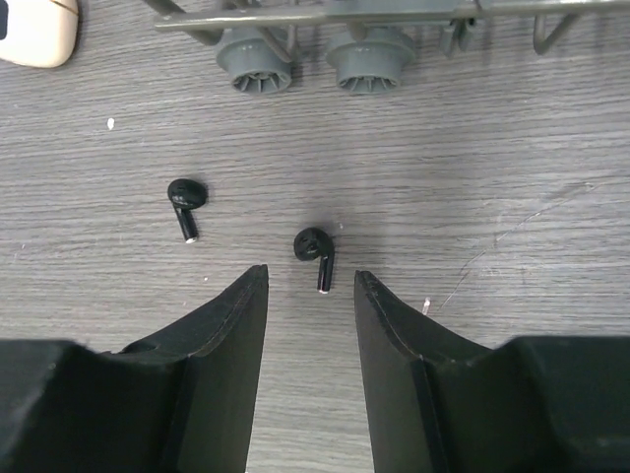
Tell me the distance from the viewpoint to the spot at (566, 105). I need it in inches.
It's about 6.2 inches away.

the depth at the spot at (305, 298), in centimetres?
Estimated at 19.0 centimetres.

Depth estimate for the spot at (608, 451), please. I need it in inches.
About 1.1 inches from the camera.

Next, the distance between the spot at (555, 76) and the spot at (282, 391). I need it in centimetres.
Close to 19.1 centimetres.

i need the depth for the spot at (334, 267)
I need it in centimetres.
Looks like 18.5 centimetres.

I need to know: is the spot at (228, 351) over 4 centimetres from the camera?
yep

